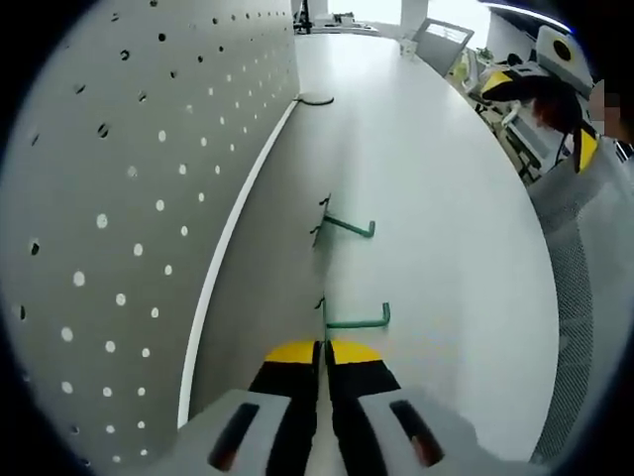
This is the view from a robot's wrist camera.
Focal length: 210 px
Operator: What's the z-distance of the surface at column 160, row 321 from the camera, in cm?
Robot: Roughly 8.8 centimetres from the viewpoint.
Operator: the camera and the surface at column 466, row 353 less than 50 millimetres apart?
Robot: No.
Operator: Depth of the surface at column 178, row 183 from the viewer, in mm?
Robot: About 96 millimetres from the camera.
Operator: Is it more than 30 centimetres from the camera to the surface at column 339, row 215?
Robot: No.
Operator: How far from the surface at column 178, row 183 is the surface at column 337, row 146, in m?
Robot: 0.167 metres
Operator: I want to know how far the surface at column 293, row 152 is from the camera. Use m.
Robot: Its depth is about 0.209 metres.
